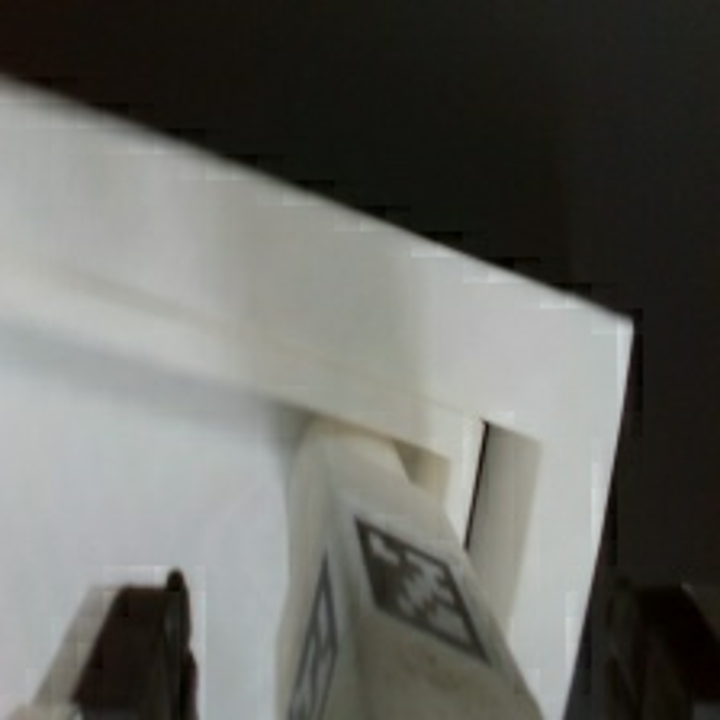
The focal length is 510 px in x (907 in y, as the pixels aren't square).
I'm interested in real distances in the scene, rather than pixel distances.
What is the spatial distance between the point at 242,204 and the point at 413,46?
2.20 inches

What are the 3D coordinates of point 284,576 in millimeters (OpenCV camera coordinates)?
(-23, 35, 142)

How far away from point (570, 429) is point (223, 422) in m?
0.088

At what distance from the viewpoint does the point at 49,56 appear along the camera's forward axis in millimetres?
120

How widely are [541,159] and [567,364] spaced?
0.128 feet

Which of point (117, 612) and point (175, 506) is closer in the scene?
point (117, 612)

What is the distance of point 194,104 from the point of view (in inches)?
4.99

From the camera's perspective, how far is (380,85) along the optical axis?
0.133 metres

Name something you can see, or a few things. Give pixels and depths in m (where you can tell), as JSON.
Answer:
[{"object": "leg", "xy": [393, 596]}, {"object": "tray", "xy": [194, 355], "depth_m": 0.106}]

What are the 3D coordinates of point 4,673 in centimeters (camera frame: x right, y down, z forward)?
(-9.5, 4.7, 13.3)

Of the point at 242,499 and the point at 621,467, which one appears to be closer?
the point at 242,499

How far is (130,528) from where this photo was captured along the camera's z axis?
0.134 meters

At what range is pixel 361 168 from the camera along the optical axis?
0.135 metres

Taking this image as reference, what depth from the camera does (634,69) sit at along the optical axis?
0.144 metres

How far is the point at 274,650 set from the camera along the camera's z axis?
0.144 m

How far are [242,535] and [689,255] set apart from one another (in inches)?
5.50

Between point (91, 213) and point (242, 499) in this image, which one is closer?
point (91, 213)

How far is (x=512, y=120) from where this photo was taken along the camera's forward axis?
14.0cm
